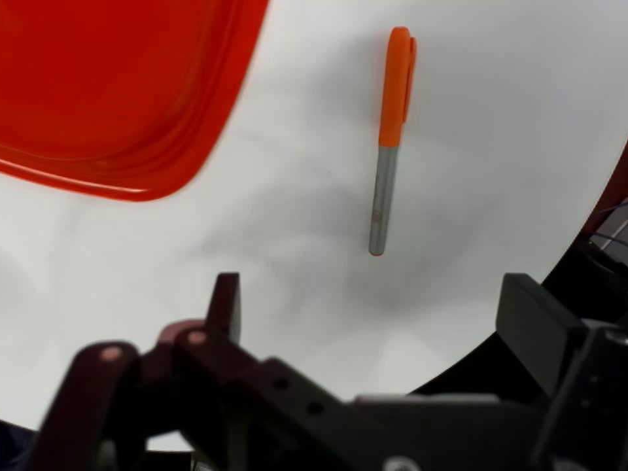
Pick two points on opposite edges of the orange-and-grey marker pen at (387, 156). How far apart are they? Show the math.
Physical size ≈ 14.2 cm
Edge pixels: (374, 254), (405, 27)
Size in the image = √((405 − 374)² + (254 − 27)²) = 229 px
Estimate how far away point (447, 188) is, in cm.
30.7
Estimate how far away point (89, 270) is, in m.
0.34
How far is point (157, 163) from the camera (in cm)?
29.5
